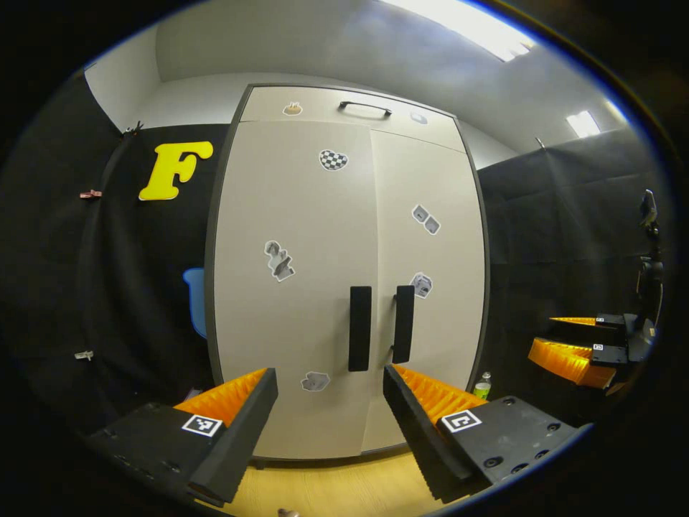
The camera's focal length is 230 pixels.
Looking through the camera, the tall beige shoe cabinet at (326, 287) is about 329 mm away.
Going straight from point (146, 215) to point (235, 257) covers 684 mm.
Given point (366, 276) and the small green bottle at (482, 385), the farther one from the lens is the small green bottle at (482, 385).
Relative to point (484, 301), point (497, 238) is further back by 685 mm.
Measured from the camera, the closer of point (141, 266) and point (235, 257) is point (235, 257).
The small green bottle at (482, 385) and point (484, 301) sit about 521 mm from each other.
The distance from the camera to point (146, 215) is 613 mm.
